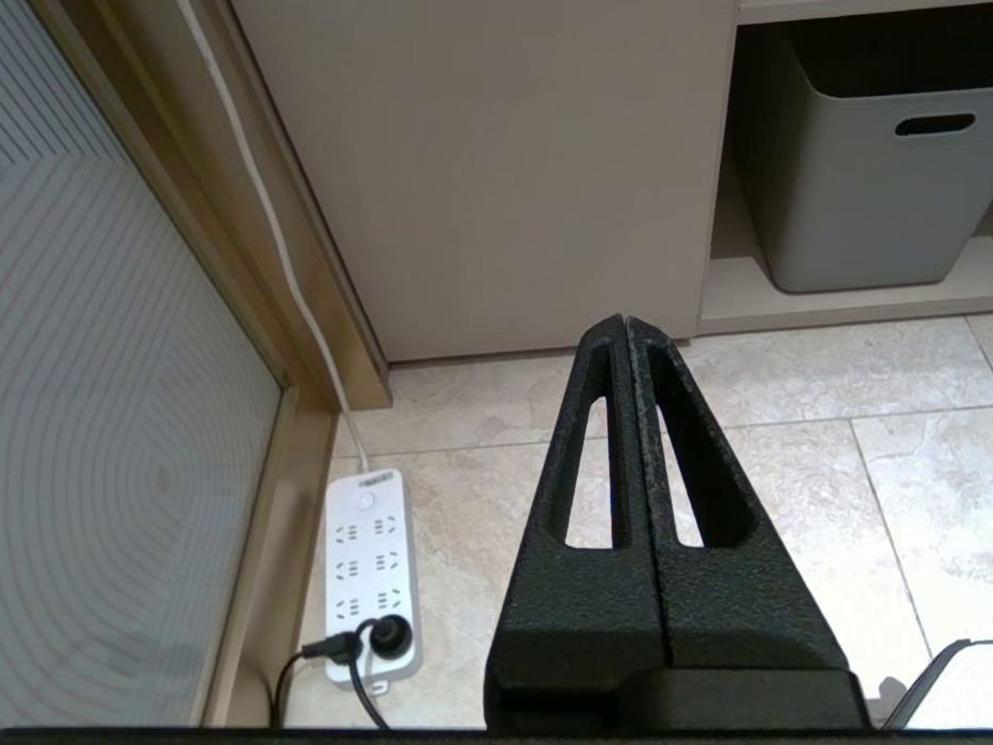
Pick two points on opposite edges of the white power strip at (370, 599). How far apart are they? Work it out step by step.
Physical span ~ 24.0 cm
Edge pixels: (359, 474), (379, 692)
Apparent span = sqrt((379 - 359)**2 + (692 - 474)**2) = 219 px
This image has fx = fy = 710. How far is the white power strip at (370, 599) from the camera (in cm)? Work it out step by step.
Depth = focal length * physical span / apparent span = 710 * 24.0 / 219 = 77.8 cm
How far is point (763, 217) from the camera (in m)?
0.949
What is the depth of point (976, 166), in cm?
76.3
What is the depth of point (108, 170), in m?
0.522
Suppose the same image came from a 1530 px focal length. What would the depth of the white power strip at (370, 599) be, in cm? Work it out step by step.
Depth = focal length * physical span / apparent span = 1530 * 24.0 / 219 = 167.7 cm
